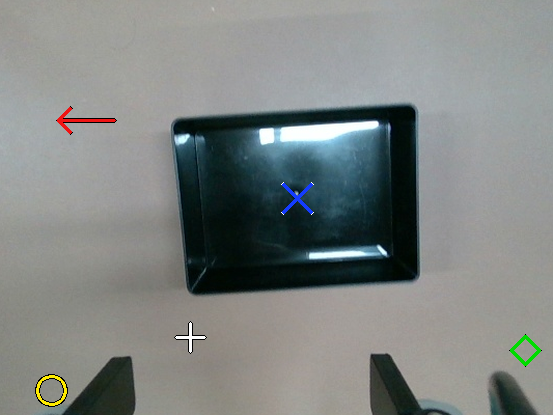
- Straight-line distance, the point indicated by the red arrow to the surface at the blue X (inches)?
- Approximately 15.2 inches
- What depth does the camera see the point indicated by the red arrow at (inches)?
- Approximately 24.2 inches
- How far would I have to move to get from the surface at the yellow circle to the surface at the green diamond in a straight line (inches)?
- Approximately 31.6 inches
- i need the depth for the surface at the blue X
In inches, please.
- Approximately 24.7 inches
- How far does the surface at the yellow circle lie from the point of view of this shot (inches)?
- Approximately 26.5 inches
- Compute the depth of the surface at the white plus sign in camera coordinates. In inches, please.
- Approximately 25.9 inches
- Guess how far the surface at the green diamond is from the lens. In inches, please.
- Approximately 25.8 inches
